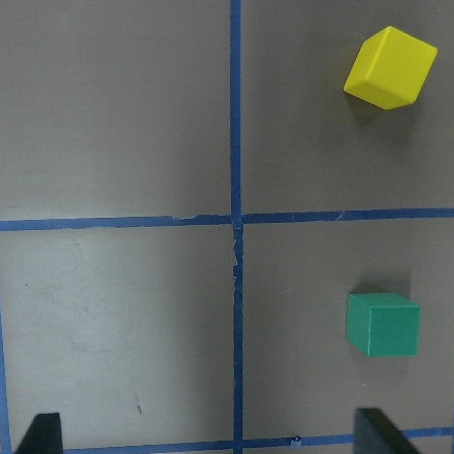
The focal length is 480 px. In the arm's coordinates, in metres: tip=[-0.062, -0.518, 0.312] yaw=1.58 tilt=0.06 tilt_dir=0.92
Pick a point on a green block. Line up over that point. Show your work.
Green block: at (383, 320)
Where the gripper would land: (163, 261)
Gap right in the picture: about 0.202 m
Gap up in the picture: about -0.052 m
Picture right, in the arm's axes = (cos(yaw), sin(yaw)) = (cos(1.58), sin(1.58)) = (-0.009, 1.000)
Picture up, in the arm's axes = (-sin(yaw), cos(yaw)) = (-1.000, -0.009)
Move = gap right * picture right + gap up * picture up = 0.202 * (-0.009, 1.000) + (-0.052) * (-1.000, -0.009) = (0.050, 0.202) m
New position = tip + move = (-0.062, -0.518) + (0.050, 0.202) = (-0.012, -0.316) m
Distance to move = sqrt(0.050^2 + 0.202^2) = 0.208 m
Lined up before moving (within 0.02 m)? 0.208 >= 0.02, so no
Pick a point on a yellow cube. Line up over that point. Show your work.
Yellow cube: at (389, 71)
Where the gripper would land: (163, 261)
Gap right in the picture: about 0.196 m
Gap up in the picture: about 0.169 m
Picture right, in the arm's axes = (cos(yaw), sin(yaw)) = (cos(1.58), sin(1.58)) = (-0.009, 1.000)
Picture up, in the arm's axes = (-sin(yaw), cos(yaw)) = (-1.000, -0.009)
Move = gap right * picture right + gap up * picture up = 0.196 * (-0.009, 1.000) + 0.169 * (-1.000, -0.009) = (-0.171, 0.194) m
New position = tip + move = (-0.062, -0.518) + (-0.171, 0.194) = (-0.233, -0.324) m
Distance to move = sqrt((-0.171)^2 + 0.194^2) = 0.259 m
Lined up before moving (within 0.02 m)? 0.259 >= 0.02, so no
